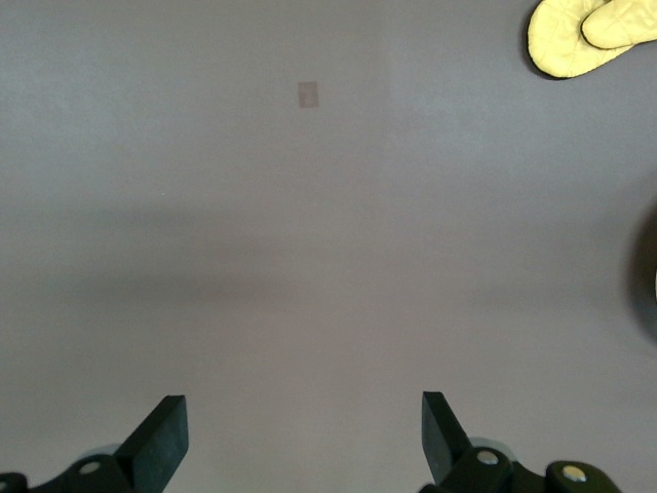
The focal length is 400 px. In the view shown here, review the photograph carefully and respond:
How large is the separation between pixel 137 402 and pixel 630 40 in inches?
30.84

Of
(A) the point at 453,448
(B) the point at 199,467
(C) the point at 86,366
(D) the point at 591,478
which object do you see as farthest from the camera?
(B) the point at 199,467

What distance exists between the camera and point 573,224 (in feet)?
1.737

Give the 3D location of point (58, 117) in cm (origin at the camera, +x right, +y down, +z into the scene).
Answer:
(-33.4, -16.3, 48.1)

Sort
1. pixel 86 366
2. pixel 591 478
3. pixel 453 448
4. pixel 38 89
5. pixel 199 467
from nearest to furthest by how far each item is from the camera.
1. pixel 591 478
2. pixel 453 448
3. pixel 38 89
4. pixel 86 366
5. pixel 199 467

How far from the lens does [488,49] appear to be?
0.475 metres

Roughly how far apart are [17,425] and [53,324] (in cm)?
17.8

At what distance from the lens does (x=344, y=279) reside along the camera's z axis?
54.0cm

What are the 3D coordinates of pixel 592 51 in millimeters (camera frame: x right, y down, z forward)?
(305, -233, 461)

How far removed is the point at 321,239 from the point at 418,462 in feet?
1.263

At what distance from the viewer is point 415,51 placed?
47.4 centimetres

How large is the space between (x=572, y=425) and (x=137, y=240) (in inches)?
27.21

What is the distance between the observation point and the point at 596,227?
53.2cm

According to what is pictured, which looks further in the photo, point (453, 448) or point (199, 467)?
point (199, 467)

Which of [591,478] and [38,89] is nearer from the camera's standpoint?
[591,478]

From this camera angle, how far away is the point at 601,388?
59.1cm

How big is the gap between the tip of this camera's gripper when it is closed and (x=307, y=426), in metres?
0.476

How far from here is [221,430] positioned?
23.34 inches

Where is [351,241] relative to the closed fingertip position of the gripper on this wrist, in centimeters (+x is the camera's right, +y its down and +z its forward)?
(3.7, -7.4, 36.3)

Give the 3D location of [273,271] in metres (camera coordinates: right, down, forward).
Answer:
(-0.078, 0.028, 0.534)

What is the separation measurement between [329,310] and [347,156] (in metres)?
0.208

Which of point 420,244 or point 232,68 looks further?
point 420,244

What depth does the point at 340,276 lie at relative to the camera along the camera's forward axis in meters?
0.538

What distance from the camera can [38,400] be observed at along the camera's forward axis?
1.877 ft

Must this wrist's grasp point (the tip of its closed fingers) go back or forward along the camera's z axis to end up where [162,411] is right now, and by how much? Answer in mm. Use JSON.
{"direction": "back", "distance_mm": 30}

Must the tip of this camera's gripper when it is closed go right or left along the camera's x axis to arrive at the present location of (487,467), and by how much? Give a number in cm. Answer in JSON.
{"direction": "right", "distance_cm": 4.9}

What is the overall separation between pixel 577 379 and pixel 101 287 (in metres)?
0.694
